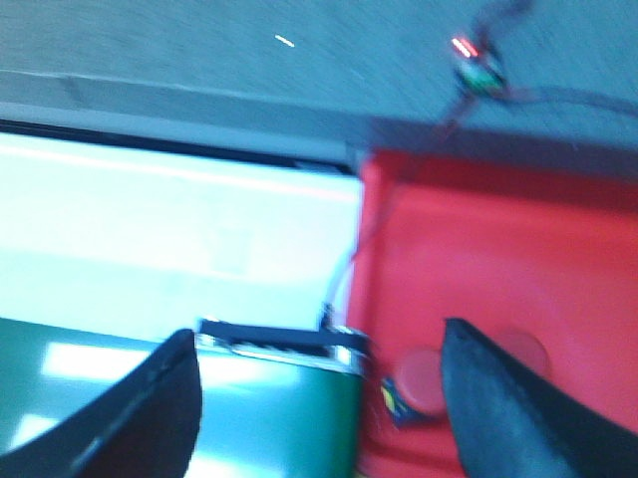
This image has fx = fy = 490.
To center the gripper on the red tray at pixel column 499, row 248, go left or right?
Answer:
Right
Along the approach axis only, how far from the fingertips to the red tray? A rough figure will do. Don't use digits.
Answer:
Twenty-eight centimetres
